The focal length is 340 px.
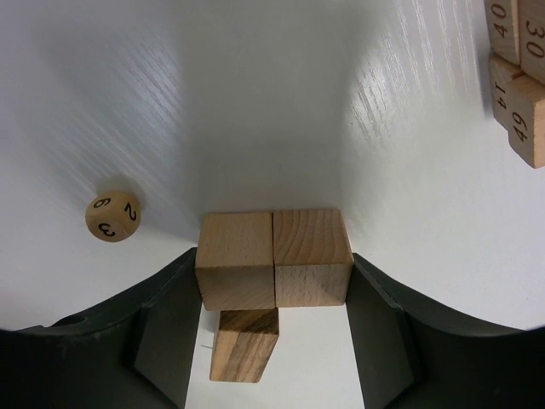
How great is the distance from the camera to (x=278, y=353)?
0.24 metres

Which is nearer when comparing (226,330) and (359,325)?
(359,325)

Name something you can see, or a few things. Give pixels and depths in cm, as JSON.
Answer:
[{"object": "die", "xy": [113, 216], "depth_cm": 12.7}]

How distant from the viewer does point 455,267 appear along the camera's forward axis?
0.582 feet

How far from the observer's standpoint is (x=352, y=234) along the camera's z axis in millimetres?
157

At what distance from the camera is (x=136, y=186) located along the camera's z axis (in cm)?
13.4

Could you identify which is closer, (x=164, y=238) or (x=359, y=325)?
(x=359, y=325)

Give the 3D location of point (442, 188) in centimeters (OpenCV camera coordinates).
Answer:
(6.9, -0.8, 14.1)

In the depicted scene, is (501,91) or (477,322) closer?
(477,322)

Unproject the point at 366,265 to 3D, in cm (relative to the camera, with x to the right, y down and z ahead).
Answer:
(3.2, 2.0, 12.0)

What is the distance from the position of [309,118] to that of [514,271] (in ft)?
0.50

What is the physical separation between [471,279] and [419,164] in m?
0.09

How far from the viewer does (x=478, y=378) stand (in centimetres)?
5.4

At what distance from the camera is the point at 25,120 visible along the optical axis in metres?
0.11

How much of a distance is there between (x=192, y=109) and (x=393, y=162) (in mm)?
78

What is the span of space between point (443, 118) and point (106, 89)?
0.378ft

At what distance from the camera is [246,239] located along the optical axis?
0.13 meters

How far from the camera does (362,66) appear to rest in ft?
0.35
